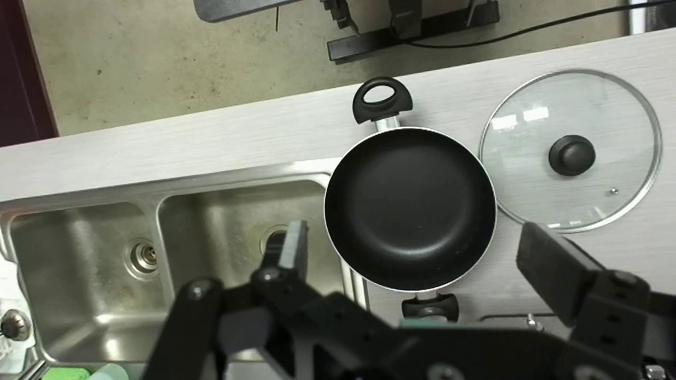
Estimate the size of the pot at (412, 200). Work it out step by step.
Physical size ≈ 26.2 cm
Opposite edges: (350, 149), (470, 269)
Size in the image = √((470 − 350)² + (269 − 149)²) = 170 px
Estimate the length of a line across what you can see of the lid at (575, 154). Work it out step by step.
Physical size ≈ 25.4 cm
Opposite edges: (543, 75), (603, 224)
Size in the image = √((603 − 543)² + (224 − 75)²) = 161 px
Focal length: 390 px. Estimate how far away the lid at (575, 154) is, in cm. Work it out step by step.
Distance from the camera = focal length × physical size / size in the image = 390 × 25.4 / 161 = 61.5 cm
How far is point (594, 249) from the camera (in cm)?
62.2
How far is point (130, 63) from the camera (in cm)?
173.6
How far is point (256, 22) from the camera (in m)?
1.571
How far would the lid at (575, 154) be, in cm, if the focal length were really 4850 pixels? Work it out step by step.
Distance from the camera = focal length × physical size / size in the image = 4850 × 25.4 / 161 = 765.2 cm
